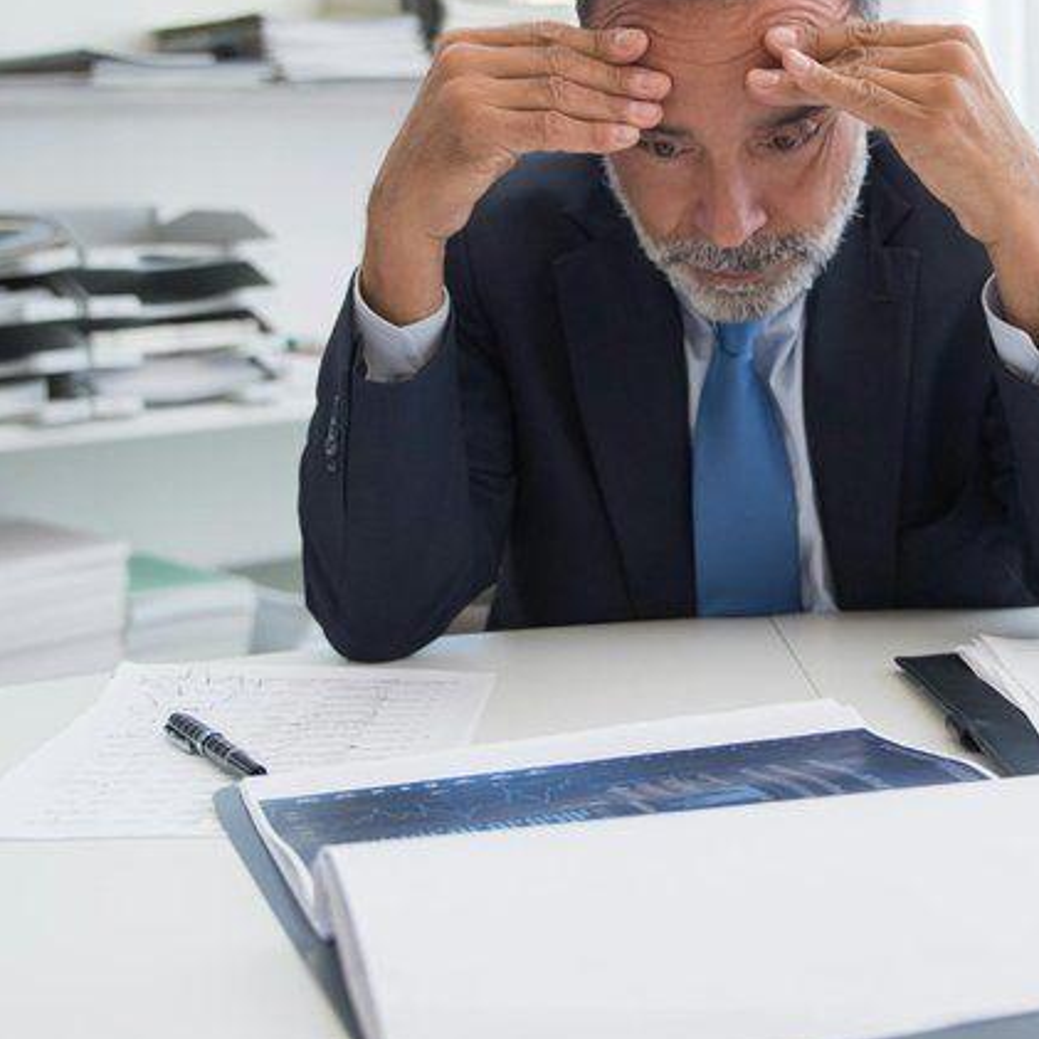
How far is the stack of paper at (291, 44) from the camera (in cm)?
264.6
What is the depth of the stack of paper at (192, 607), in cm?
259.4
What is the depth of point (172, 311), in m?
2.570
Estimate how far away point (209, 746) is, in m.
1.176
